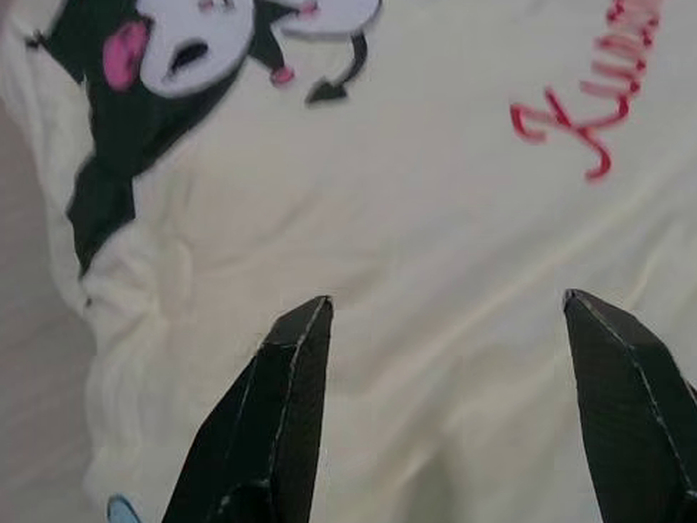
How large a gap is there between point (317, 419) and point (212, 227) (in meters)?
0.165

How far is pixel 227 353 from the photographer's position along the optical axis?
0.732 ft

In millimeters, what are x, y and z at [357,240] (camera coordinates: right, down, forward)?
(4, -8, 228)

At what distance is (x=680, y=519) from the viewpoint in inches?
2.67

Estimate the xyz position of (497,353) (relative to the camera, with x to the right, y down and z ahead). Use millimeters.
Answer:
(52, 32, 200)

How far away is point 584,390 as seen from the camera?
10.1 cm

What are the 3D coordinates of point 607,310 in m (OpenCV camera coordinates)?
(0.045, 0.009, 0.099)

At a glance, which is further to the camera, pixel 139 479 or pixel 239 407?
pixel 139 479

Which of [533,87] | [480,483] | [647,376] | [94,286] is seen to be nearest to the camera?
[647,376]

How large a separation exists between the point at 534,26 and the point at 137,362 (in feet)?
0.755

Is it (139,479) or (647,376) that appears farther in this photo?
(139,479)

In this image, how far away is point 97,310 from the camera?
30.0cm

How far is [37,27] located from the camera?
38.3cm

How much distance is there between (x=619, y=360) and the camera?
0.285ft

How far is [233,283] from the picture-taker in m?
0.237

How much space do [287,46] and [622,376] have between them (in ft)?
0.750

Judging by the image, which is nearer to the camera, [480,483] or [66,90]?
[480,483]

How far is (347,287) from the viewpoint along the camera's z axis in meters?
0.220

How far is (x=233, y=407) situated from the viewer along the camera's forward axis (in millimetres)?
81

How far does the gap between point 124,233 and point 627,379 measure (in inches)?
9.99

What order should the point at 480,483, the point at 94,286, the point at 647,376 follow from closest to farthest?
the point at 647,376
the point at 480,483
the point at 94,286

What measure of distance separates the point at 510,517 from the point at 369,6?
22.4 cm

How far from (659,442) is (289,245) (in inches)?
7.00
